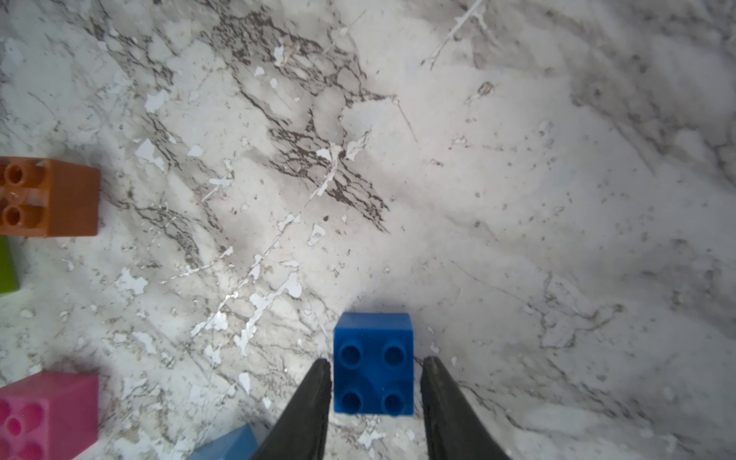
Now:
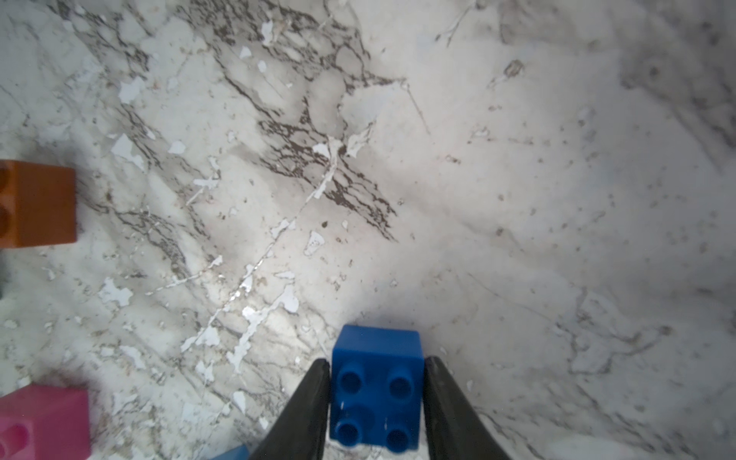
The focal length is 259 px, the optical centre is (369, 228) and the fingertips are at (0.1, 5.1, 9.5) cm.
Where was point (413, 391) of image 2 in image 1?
[406, 358]
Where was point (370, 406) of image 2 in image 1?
[369, 377]
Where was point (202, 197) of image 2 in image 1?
[216, 194]
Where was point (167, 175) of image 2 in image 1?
[185, 175]
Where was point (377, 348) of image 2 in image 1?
[373, 327]
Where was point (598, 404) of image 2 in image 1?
[566, 375]
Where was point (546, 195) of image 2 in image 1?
[515, 192]
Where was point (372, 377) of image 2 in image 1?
[369, 352]
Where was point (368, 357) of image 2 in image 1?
[365, 334]
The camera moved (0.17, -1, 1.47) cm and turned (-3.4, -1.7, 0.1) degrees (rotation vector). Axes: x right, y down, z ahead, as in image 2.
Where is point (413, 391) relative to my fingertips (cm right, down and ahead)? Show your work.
Match in image 1: (406, 358)
Lens distortion: small
Without the rotation = (406, 358) rotated by (3.4, 1.7, -0.1) degrees = (413, 340)
Disparity in y = 340 - 391 = -51 px
Pixels from centre = 340 - 228 = 112 px
Depth = (focal length * move down - pixels from centre * move ahead) / disparity = (259 * (-1) - 112 * 1.47) / (-51) = (-259 - 164.64) / (-51) = -423.64 / (-51) = 8.3 cm
Right of the camera ≈ 1.4 cm
Down from the camera ≈ 4.9 cm
Offset = (right, down, depth) - fingertips = (1.4, 4.9, 8.3) - (0.1, 5.1, 9.5) = (1.3, -0.2, -1.2) cm
Between the fingers? yes
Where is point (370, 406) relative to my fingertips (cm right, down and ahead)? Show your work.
Match in image 1: (369, 377)
Lens distortion: small
Without the rotation = (369, 377) rotated by (3.4, 1.7, -0.1) degrees = (377, 357)
Disparity in y = 357 - 406 = -49 px
Pixels from centre = 357 - 228 = 129 px
Depth = (focal length * move down - pixels from centre * move ahead) / disparity = (259 * (-1) - 129 * 1.47) / (-49) = (-259 - 189.63) / (-49) = -448.63 / (-49) = 9.2 cm
Right of the camera ≈ 0.0 cm
Down from the camera ≈ 5.9 cm
Offset = (right, down, depth) - fingertips = (0.0, 5.9, 9.2) - (0.1, 5.1, 9.5) = (-0.1, 0.8, -0.3) cm
Between the fingers? yes
